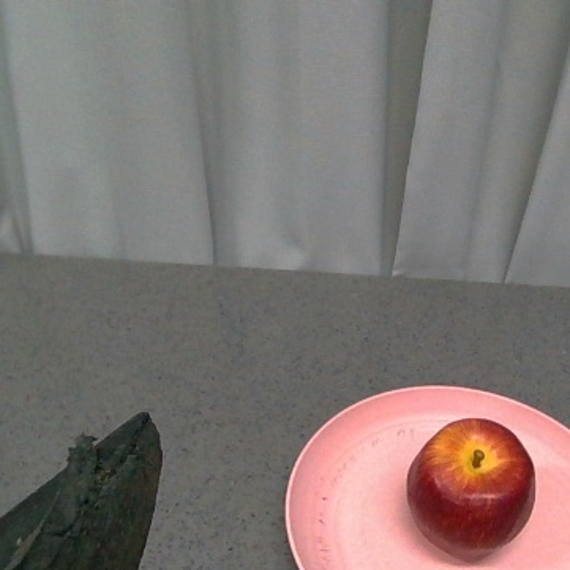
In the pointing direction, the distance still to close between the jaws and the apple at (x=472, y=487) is 19.0cm.
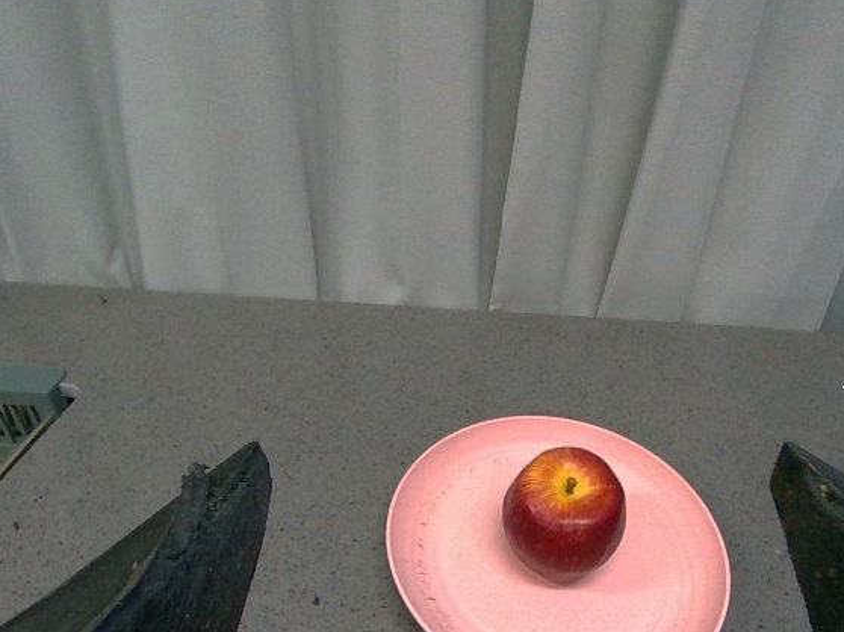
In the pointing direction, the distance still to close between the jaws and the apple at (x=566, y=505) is 19.4cm.
